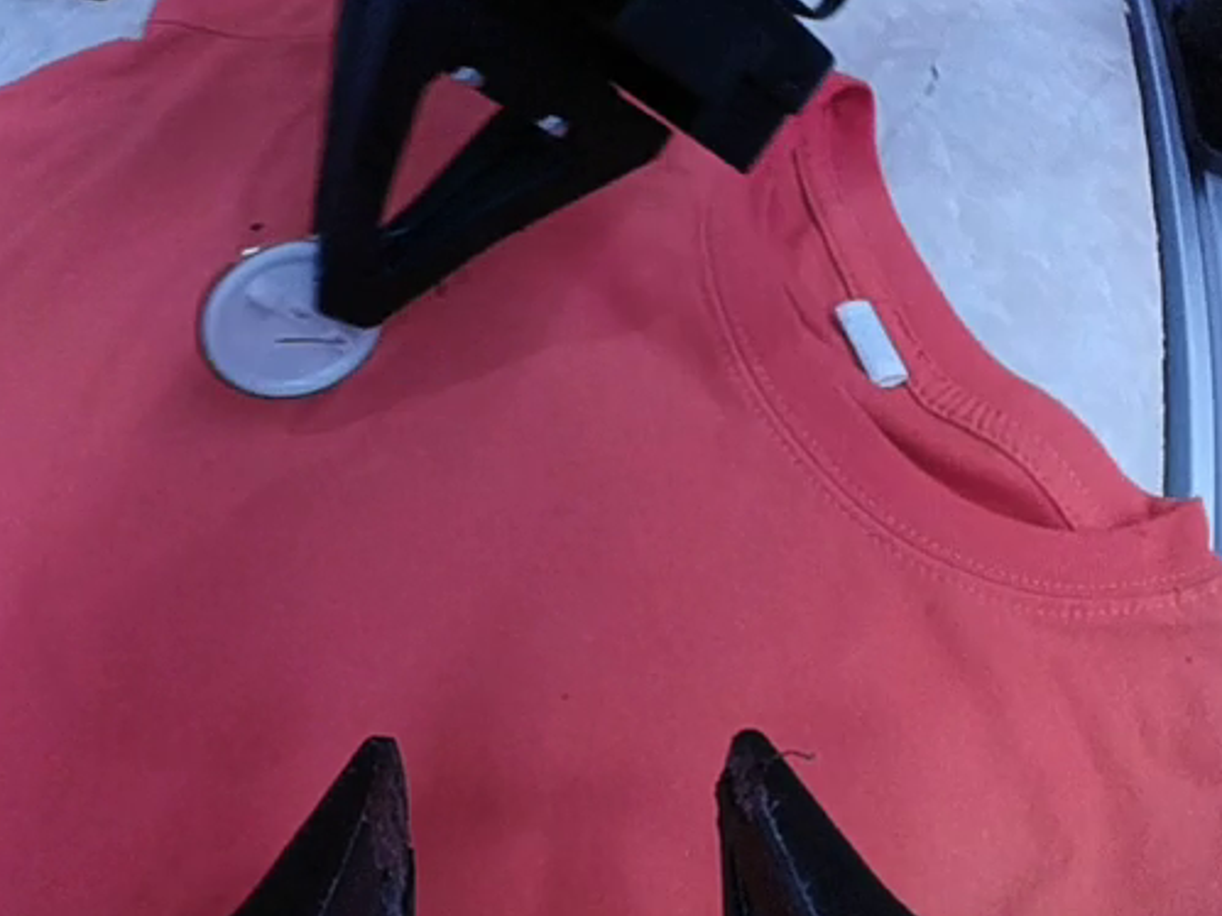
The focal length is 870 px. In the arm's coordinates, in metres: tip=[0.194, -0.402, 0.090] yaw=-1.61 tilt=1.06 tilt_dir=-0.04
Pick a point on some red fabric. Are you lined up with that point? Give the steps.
Red fabric: at (99, 603)
Going straight down, the gripper lands at: (558, 813)
Gap right in the image ≈ -0.112 m
Gap up in the image ≈ 0.043 m
Image right, in the arm's axes = (cos(yaw), sin(yaw)) = (cos(-1.61), sin(-1.61)) = (-0.039, -0.999)
Image up, in the arm's axes = (-sin(yaw), cos(yaw)) = (0.999, -0.039)
Move = gap right * image right + gap up * image up = -0.112 * (-0.039, -0.999) + 0.043 * (0.999, -0.039) = (0.047, 0.110) m
Target = tip + move = (0.194, -0.402) + (0.047, 0.110) = (0.241, -0.292) m
Distance to move = sqrt(0.047^2 + 0.110^2) = 0.120 m
Lined up (within 0.02 m)? 0.120 >= 0.02, so no
